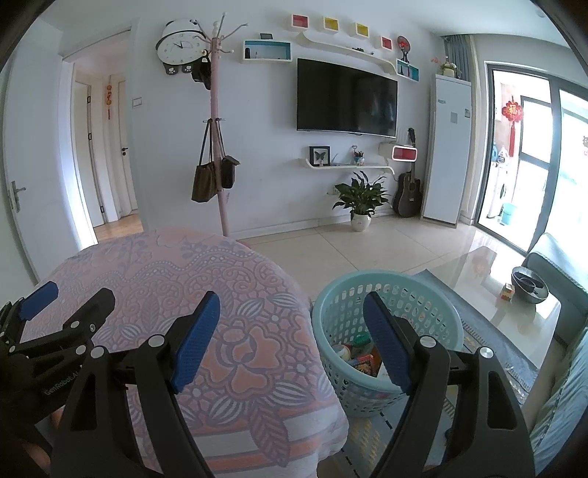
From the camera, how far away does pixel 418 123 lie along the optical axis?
203.3 centimetres

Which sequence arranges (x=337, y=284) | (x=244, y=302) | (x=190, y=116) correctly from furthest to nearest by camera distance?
(x=190, y=116) → (x=337, y=284) → (x=244, y=302)

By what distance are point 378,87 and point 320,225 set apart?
4.851 feet

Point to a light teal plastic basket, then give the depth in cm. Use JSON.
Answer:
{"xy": [433, 294], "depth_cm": 37.0}

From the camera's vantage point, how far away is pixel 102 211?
231.6cm

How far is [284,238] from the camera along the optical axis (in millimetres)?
1926

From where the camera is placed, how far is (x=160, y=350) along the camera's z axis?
0.064m

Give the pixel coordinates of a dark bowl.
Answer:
(529, 284)

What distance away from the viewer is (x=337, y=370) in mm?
255

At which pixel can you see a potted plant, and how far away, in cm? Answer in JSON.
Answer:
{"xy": [360, 201], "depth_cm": 188.1}

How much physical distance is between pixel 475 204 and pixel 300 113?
2.353 m

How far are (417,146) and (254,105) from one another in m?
1.847

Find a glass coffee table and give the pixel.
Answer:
(495, 279)

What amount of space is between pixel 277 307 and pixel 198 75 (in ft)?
5.122

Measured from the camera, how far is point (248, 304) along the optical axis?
0.814ft

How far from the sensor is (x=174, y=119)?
130.8 centimetres

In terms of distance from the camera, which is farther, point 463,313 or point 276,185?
point 276,185

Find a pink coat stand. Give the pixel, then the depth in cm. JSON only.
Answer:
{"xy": [215, 101], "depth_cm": 119.6}

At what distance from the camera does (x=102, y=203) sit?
227.4 cm

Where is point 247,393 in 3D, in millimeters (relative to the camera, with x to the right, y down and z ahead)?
(-38, 128, 153)

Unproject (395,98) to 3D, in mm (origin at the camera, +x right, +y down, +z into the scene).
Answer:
(1018, -1399, 1760)
